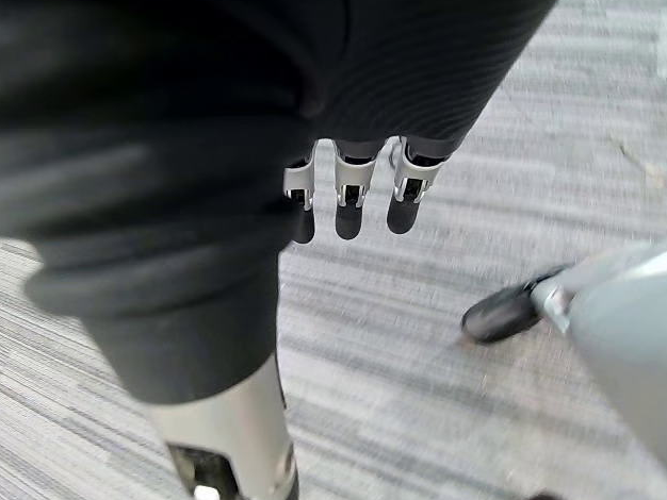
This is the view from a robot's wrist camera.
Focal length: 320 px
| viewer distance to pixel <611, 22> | 56.4 cm |
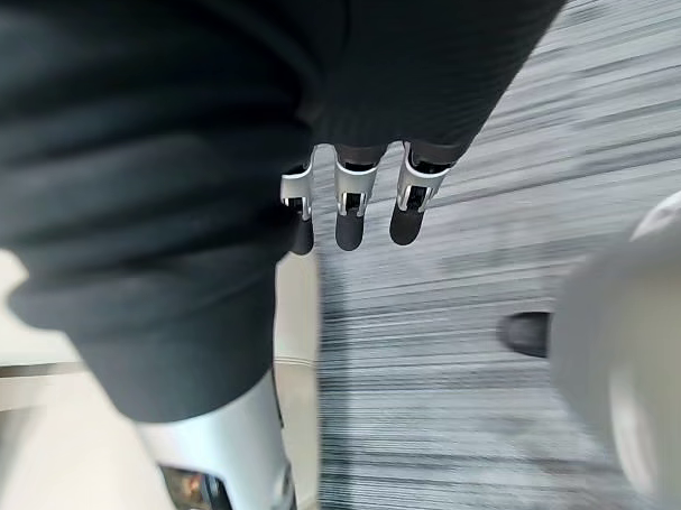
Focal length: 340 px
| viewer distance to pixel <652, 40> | 60.2 cm |
